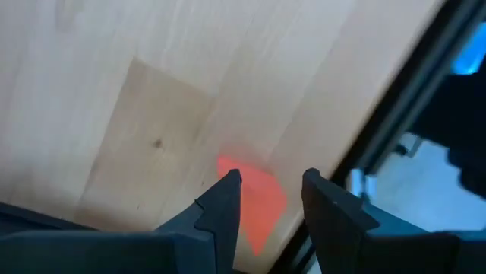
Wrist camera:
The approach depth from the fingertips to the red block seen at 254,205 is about 0.045m.
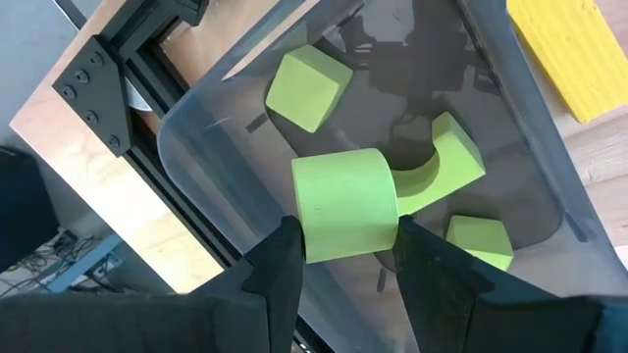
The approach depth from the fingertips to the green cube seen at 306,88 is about 0.059m.
